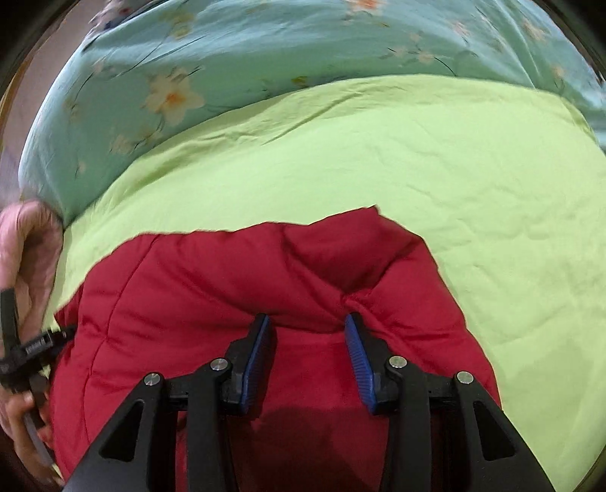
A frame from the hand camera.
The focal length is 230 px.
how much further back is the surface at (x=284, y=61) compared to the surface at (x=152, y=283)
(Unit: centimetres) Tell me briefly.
8.8 centimeters more distance.

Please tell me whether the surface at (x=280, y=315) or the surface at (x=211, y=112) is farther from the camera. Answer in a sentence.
I'd go with the surface at (x=211, y=112).

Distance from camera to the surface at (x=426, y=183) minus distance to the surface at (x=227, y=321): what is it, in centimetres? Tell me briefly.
4.8 centimeters.

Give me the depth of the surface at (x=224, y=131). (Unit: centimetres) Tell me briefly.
Estimated at 30.2 centimeters.

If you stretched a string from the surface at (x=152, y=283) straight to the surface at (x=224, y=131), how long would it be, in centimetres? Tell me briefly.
About 26.1 centimeters, straight-line.

